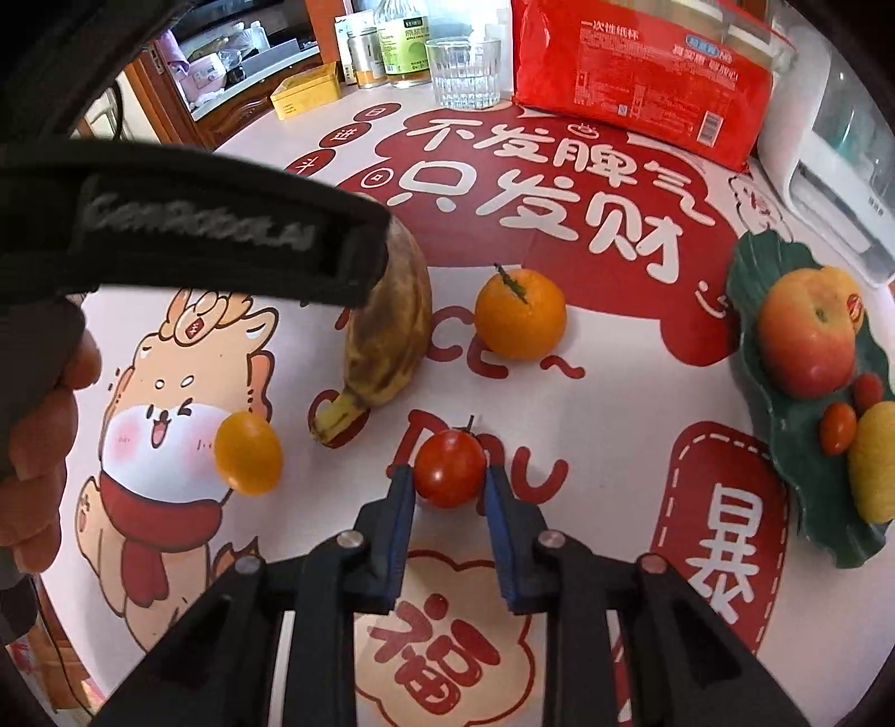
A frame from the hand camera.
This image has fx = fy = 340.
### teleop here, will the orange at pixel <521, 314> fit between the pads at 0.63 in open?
No.

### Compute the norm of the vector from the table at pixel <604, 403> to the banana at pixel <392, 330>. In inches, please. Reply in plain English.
The table at pixel <604, 403> and the banana at pixel <392, 330> are 3.8 in apart.

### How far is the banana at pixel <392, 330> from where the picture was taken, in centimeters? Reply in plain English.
The depth of the banana at pixel <392, 330> is 13.1 cm.

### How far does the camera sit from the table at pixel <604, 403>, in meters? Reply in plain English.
The table at pixel <604, 403> appears at a camera distance of 0.140 m.

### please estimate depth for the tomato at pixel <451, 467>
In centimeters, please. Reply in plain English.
The tomato at pixel <451, 467> sits 11.1 cm from the camera.

